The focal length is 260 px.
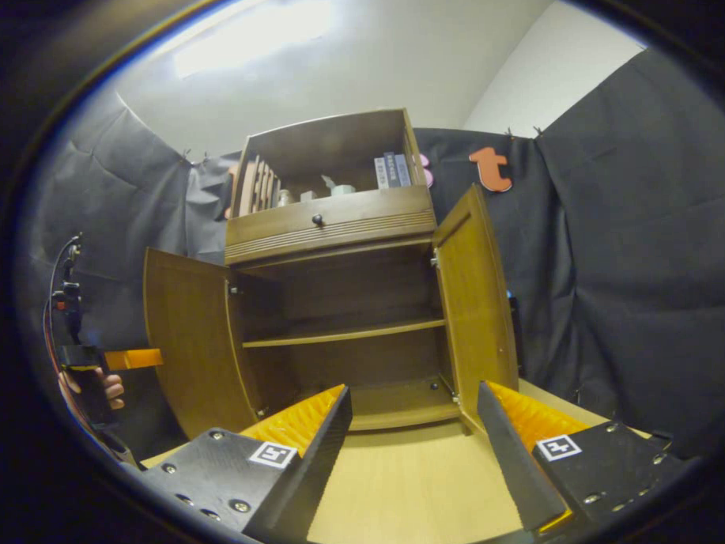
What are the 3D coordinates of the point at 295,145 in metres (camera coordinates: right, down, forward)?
(-0.283, -0.551, 0.845)

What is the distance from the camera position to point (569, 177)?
0.824m

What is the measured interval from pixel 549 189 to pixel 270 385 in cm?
151.4

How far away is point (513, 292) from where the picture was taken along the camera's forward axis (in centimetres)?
87.7

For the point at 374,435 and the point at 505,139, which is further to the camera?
the point at 505,139

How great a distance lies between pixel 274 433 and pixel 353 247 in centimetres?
53.5

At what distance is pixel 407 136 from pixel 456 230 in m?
0.539

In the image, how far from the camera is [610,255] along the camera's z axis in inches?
25.10

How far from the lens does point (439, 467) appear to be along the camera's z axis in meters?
0.388

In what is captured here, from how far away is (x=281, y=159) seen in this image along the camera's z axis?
0.912 m

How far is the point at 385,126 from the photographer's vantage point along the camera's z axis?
79.6cm

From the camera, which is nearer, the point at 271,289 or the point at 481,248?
the point at 481,248

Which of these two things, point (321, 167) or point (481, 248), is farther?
point (321, 167)

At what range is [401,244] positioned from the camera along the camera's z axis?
600 mm

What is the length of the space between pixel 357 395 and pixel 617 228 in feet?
4.179

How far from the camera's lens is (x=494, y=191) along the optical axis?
1.010 meters

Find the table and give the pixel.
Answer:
(408, 481)

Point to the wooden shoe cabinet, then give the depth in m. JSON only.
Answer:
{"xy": [329, 221], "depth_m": 0.601}

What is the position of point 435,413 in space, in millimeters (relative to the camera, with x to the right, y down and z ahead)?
(190, 461, 598)
